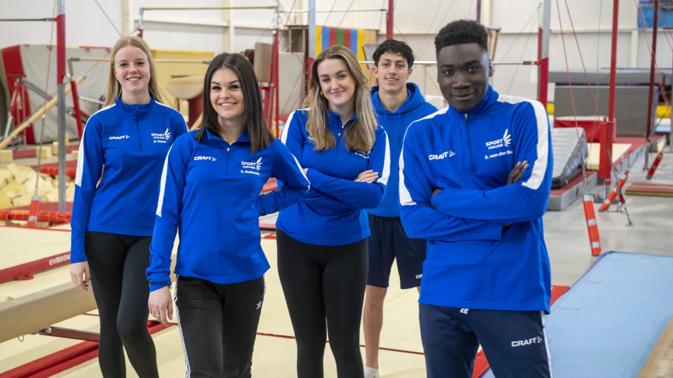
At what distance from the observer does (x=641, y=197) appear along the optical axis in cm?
890

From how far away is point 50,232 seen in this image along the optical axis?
5.66 meters

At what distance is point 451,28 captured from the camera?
1904 mm

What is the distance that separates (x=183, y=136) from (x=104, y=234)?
2.00 ft

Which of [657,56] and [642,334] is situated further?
[657,56]

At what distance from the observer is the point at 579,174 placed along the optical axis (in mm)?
9445

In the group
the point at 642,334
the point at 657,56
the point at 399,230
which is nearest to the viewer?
the point at 399,230

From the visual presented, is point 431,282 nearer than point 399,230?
Yes

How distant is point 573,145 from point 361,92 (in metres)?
7.04

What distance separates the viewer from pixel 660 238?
6539mm

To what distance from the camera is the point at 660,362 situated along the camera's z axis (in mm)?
2621

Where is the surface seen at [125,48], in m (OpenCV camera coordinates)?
(-0.80, -0.53, 2.67)

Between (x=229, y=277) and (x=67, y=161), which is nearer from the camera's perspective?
(x=229, y=277)

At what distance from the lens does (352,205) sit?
99.3 inches

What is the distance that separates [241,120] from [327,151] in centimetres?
42

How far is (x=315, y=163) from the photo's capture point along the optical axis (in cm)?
259

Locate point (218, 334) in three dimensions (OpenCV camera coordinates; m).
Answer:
(-0.36, 0.45, 2.16)

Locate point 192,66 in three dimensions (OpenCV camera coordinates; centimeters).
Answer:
(-307, -262, 1500)

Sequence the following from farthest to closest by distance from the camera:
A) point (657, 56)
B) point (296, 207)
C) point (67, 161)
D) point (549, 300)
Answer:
point (657, 56) > point (67, 161) > point (296, 207) > point (549, 300)

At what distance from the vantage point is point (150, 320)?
4.05 m

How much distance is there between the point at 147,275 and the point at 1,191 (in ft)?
21.4

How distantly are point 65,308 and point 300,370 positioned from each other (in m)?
1.31

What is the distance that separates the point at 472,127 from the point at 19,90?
11.9 meters
